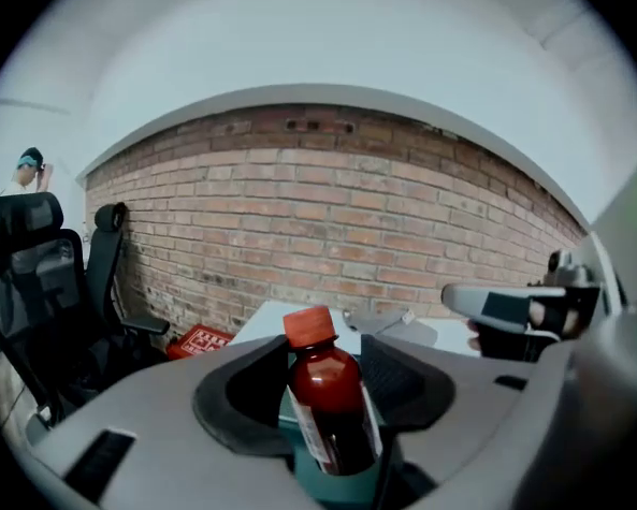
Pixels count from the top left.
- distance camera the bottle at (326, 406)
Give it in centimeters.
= 6.7
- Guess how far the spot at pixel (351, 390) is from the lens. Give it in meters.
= 0.071
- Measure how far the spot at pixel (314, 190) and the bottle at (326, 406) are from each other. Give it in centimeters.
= 51.8
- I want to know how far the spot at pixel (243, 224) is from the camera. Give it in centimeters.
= 54.4
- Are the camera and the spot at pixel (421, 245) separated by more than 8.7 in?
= yes
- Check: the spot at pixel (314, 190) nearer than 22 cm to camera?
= no
